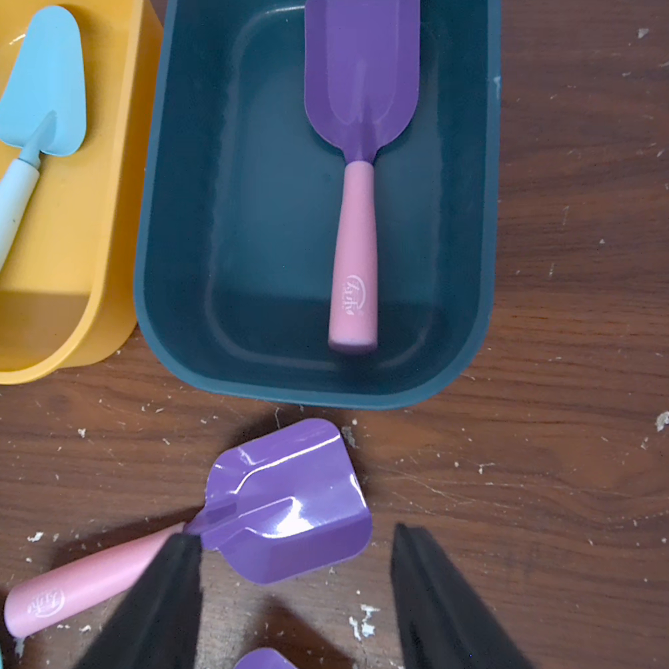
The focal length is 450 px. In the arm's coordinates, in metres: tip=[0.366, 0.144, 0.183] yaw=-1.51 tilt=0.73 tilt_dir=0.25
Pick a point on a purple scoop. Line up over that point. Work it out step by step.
Purple scoop: at (286, 502)
Where the gripper would land: (324, 480)
Error right in the image ~ -0.021 m
Error up in the image ~ -0.012 m
Image right, in the arm's axes = (cos(yaw), sin(yaw)) = (cos(-1.51), sin(-1.51)) = (0.061, -0.998)
Image up, in the arm's axes = (-sin(yaw), cos(yaw)) = (0.998, 0.061)
Move = error right * image right + error up * image up = -0.021 * (0.061, -0.998) + (-0.012) * (0.998, 0.061) = (-0.013, 0.020) m
New position = tip + move = (0.366, 0.144) + (-0.013, 0.020) = (0.353, 0.164) m
Distance to move = sqrt((-0.013)**2 + 0.020**2) = 0.024 m
Lined up before moving (within 0.02 m)? 0.024 >= 0.02, so no
